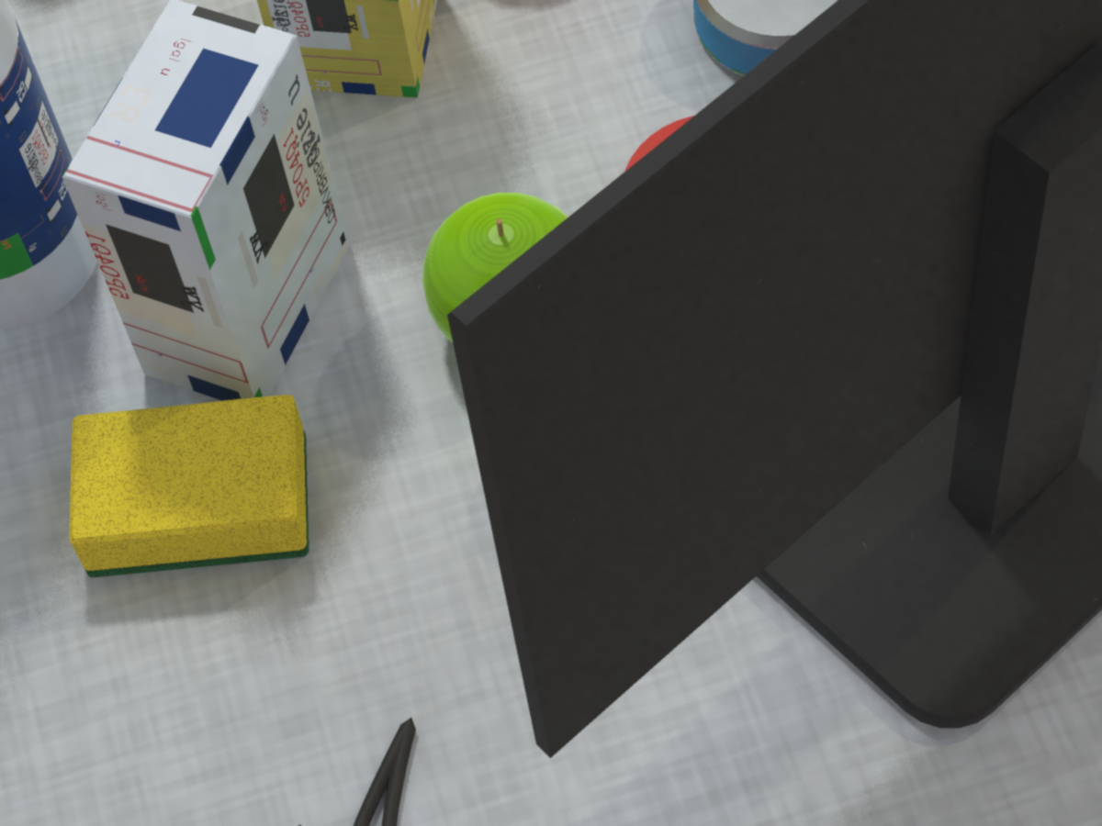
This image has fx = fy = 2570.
At what distance from the camera does the box @ (211, 202) appear? 1.05 metres
At what distance from the camera does the spot at (1009, 651) appear? 1.07 metres
At what distance from the camera does the sponge @ (188, 486) appear? 1.11 metres
At what distance from the camera does the spot at (836, 509) appear? 1.11 metres
At what distance from the camera does the monitor @ (811, 362) appear? 0.90 metres
At what distance from the camera does the spot at (230, 333) appear? 1.11 metres
Guess how far the spot at (341, 216) is from the lens. 1.19 metres
Give me the depth of the spot at (105, 239). 1.08 metres
